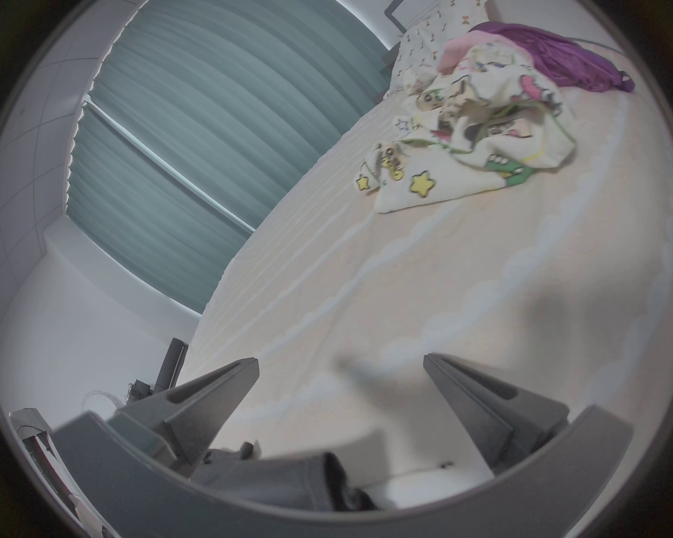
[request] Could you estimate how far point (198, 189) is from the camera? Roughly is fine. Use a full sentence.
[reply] Measured from the camera, point (198, 189) is 118 centimetres away.
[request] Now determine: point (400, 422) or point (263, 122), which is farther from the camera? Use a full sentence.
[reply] Checking point (400, 422) against point (263, 122), the farther from the camera turns out to be point (263, 122).
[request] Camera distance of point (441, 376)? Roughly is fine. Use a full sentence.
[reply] The distance from the camera to point (441, 376) is 7 centimetres.
